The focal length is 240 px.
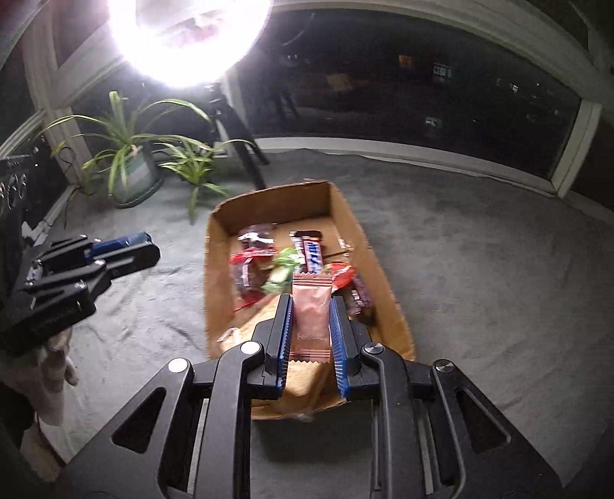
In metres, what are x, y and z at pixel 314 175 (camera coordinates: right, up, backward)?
(0.012, 0.127, -0.434)

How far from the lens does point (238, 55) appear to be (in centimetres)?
22.6

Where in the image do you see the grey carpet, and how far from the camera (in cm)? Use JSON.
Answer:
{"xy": [479, 268], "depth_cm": 28.1}

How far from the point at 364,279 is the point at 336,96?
369 millimetres

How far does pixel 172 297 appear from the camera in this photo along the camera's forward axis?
28.8 cm

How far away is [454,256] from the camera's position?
0.978 ft

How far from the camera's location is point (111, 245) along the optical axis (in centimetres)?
13.8

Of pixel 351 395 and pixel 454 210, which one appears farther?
pixel 454 210

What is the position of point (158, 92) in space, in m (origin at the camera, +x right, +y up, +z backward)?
(-0.309, 0.310, -0.342)

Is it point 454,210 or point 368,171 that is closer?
point 454,210

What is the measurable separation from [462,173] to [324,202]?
1.118ft

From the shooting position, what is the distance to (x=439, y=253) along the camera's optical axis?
0.305 metres

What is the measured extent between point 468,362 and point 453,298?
0.087 m

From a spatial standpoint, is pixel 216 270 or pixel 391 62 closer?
pixel 216 270

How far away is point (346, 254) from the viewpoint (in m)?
0.309

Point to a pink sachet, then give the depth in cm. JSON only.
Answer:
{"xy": [311, 307], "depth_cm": 12.6}

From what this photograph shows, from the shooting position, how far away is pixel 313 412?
14.3 cm

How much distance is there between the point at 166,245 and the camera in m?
0.350

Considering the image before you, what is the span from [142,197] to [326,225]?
415mm
